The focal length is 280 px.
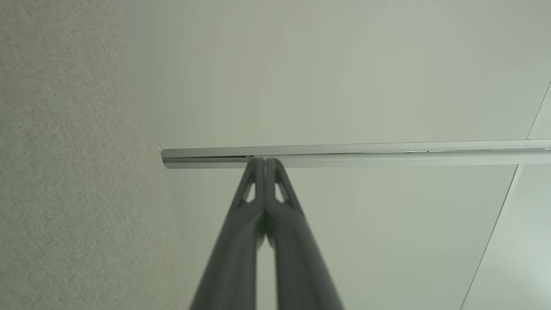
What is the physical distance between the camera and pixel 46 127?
183 millimetres

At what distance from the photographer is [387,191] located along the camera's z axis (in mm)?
724

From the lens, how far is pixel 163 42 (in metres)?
0.573

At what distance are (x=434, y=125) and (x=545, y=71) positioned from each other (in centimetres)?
25.6

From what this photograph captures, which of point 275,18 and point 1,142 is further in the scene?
point 275,18

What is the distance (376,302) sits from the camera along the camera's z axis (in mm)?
879

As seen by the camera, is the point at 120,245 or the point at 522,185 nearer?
the point at 120,245

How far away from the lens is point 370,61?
0.580 meters

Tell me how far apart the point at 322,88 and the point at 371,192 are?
308 millimetres

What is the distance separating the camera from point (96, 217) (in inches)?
9.20

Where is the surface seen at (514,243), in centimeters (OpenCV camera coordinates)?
(69.1, 25.6, 79.1)

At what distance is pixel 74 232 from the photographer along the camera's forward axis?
20.7 centimetres

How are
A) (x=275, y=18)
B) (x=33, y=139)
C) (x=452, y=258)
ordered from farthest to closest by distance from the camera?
(x=452, y=258)
(x=275, y=18)
(x=33, y=139)

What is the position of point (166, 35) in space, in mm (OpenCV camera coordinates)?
(-229, -251, 568)

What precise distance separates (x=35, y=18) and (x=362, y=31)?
53.5cm

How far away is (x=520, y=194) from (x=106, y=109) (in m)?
0.957

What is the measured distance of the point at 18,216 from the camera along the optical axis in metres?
0.161

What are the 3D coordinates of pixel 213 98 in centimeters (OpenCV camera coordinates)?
(-14.1, -13.0, 62.4)

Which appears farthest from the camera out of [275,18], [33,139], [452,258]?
[452,258]

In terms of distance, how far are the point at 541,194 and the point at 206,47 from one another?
3.079 feet

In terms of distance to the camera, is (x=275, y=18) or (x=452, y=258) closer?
(x=275, y=18)

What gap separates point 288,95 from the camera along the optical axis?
615 millimetres

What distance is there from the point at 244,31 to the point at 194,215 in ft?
1.621
